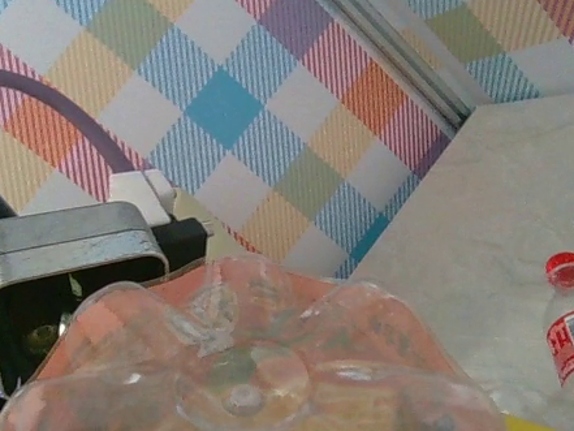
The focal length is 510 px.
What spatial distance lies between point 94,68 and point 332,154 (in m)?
0.376

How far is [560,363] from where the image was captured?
37.8 cm

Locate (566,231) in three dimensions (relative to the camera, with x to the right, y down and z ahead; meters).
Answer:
(0.274, 0.016, 0.529)

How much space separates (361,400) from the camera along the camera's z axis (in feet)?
0.227

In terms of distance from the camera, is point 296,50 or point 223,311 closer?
point 223,311

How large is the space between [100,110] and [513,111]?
1.867ft

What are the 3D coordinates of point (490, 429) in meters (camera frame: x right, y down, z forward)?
(0.026, 0.028, 0.069)

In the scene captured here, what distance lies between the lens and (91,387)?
6.6 centimetres

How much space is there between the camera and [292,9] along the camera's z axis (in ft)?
2.528

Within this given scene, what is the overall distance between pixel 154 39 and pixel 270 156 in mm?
237

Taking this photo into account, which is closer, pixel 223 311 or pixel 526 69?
pixel 223 311

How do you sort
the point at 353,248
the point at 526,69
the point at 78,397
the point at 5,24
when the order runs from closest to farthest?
the point at 78,397
the point at 5,24
the point at 526,69
the point at 353,248

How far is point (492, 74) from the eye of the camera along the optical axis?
2.452 ft

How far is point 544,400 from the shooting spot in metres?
0.430

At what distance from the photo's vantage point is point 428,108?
866 millimetres

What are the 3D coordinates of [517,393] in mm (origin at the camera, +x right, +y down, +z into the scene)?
(195, 152, 450)

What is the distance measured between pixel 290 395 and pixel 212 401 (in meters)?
0.010

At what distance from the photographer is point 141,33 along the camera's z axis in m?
0.693

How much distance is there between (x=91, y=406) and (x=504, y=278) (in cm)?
54.6

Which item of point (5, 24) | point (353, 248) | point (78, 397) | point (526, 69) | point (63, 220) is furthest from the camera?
point (353, 248)

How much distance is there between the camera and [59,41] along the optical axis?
656 mm

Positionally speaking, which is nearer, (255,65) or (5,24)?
(5,24)

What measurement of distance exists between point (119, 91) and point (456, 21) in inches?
18.18
